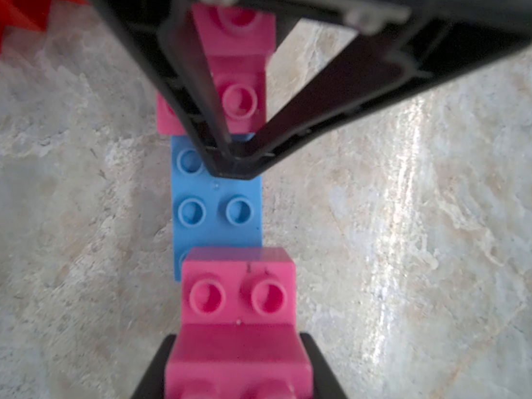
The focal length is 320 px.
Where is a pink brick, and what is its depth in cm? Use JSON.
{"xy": [240, 371], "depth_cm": 7.0}
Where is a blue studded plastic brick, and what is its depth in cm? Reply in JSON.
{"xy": [214, 204], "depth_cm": 11.1}
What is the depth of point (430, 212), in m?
0.153
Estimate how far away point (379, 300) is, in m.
0.151
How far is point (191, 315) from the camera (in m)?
0.088
